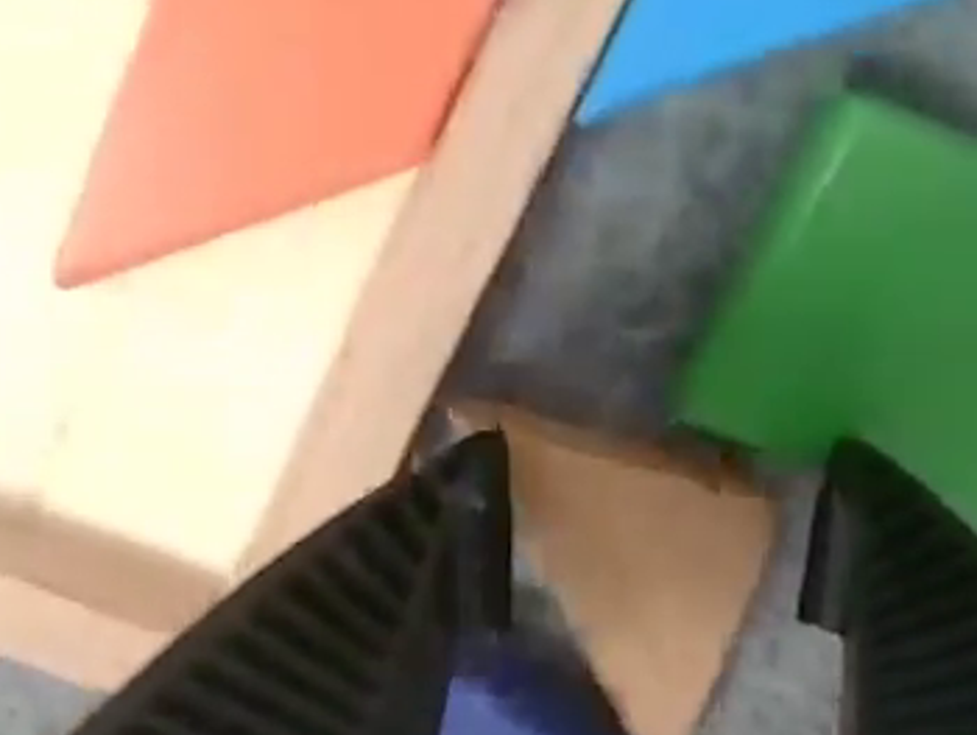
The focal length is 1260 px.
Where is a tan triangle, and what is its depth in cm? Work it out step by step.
Position in the image: (651, 546)
Edges: (557, 597), (749, 488)
Span in the image = √((749 − 557)² + (597 − 488)²) = 221 px
Physical span ≈ 2.2 cm
Depth = focal length × physical span ÷ span in the image = 1260 × 2.2 ÷ 221 = 12.5 cm
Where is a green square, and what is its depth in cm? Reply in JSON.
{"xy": [936, 300], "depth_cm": 11.5}
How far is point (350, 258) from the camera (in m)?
0.12
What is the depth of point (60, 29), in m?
0.11
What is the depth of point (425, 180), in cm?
10.9
